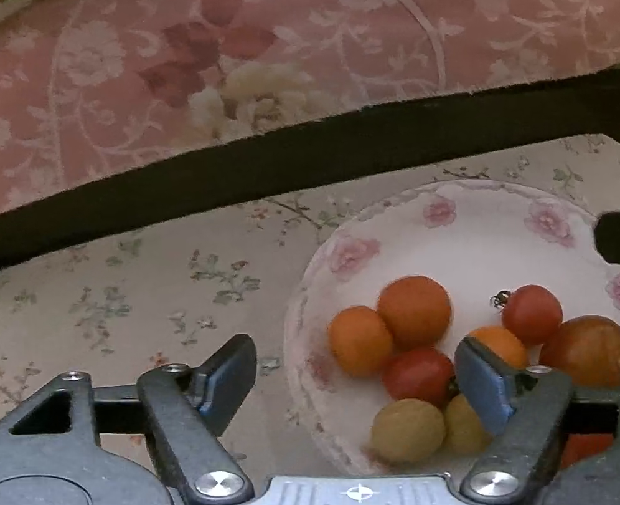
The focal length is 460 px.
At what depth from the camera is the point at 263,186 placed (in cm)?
30.5

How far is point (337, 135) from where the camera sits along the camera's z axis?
0.285 metres

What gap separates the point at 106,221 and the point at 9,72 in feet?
0.406

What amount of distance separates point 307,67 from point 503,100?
0.439 feet

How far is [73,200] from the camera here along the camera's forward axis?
0.284 m

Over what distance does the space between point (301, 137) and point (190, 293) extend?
116mm

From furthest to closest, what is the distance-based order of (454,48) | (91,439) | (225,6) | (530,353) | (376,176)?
1. (376,176)
2. (454,48)
3. (225,6)
4. (530,353)
5. (91,439)

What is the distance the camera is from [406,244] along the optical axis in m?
0.251

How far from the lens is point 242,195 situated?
0.307 meters

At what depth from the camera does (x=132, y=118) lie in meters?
0.258

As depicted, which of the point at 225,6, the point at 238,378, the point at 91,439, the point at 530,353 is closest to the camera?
the point at 91,439

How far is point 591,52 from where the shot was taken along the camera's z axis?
255 mm

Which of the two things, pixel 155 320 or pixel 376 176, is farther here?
pixel 376 176

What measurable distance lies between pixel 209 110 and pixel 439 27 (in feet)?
0.479

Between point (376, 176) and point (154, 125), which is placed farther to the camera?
point (376, 176)

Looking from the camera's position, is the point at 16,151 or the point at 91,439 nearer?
the point at 91,439

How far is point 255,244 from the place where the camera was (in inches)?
11.36

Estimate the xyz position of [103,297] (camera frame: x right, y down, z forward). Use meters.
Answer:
(-0.133, 0.029, 0.278)

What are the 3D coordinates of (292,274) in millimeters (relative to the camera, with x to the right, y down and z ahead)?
(-10, 12, 271)

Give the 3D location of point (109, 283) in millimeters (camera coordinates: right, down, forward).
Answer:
(-131, 21, 284)

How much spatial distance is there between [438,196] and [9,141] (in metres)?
0.276

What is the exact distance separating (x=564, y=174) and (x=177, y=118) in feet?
0.847

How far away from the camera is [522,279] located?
233mm
